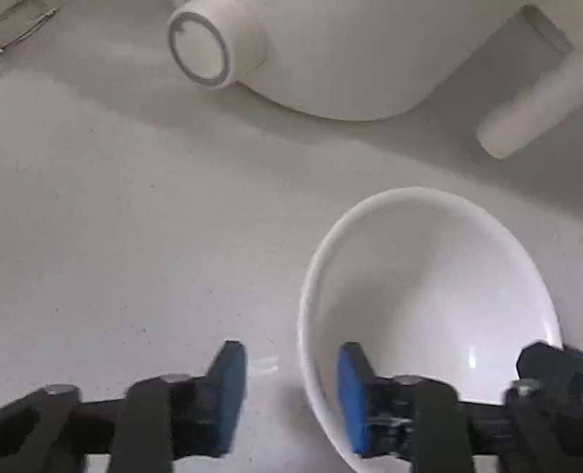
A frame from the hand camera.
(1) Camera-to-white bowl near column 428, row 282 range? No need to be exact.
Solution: 9 in
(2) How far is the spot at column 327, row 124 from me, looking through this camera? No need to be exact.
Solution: 10 in
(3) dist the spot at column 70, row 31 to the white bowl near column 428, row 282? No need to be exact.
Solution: 8 in
